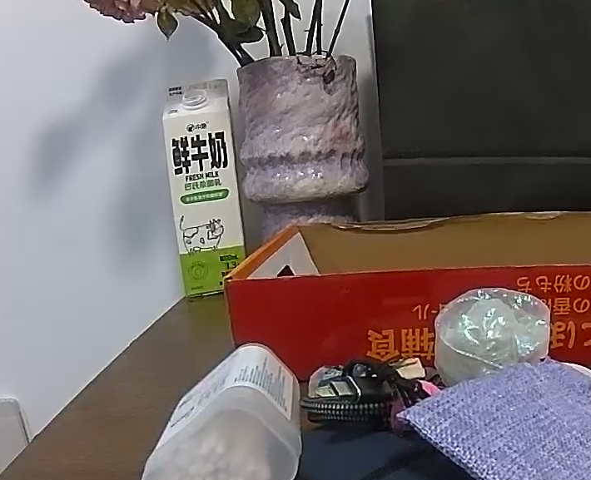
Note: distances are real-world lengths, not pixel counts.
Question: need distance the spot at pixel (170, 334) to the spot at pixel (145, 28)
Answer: Around 41.6 centimetres, point to point.

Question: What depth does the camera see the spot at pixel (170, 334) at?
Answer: Close to 55.6 centimetres.

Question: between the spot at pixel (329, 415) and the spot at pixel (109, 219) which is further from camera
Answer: Farther: the spot at pixel (109, 219)

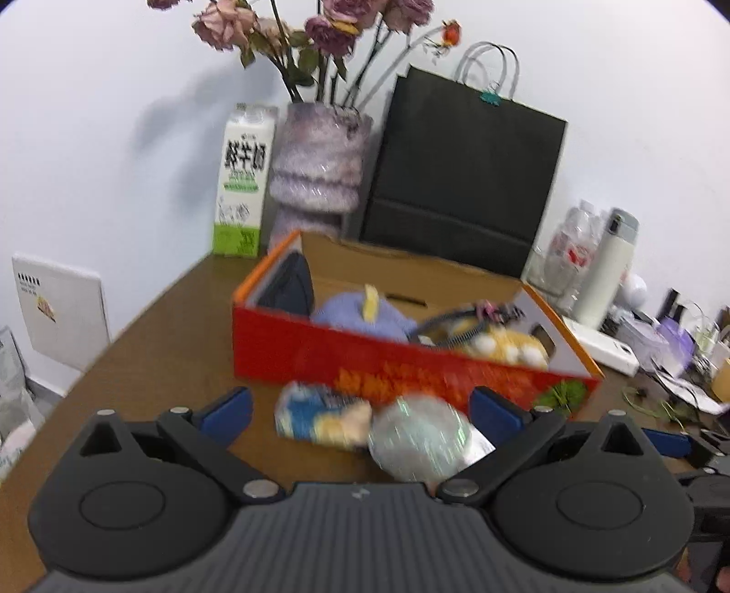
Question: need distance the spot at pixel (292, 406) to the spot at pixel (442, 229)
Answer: Around 33.7 centimetres, point to point.

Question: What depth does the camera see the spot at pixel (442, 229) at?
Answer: Close to 46.9 centimetres.

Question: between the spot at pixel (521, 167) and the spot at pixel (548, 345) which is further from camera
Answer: Farther: the spot at pixel (521, 167)

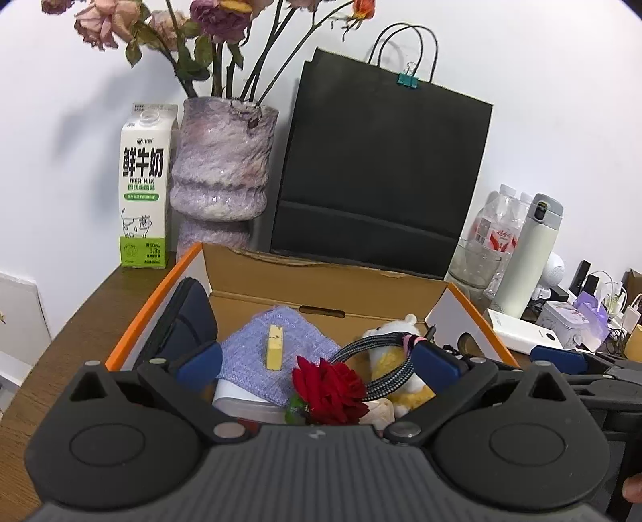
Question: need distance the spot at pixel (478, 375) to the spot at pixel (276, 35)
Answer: Around 34.2 centimetres, point to point.

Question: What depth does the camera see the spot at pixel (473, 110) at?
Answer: Close to 32.0 centimetres.

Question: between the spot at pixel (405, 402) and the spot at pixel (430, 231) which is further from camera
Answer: Farther: the spot at pixel (430, 231)

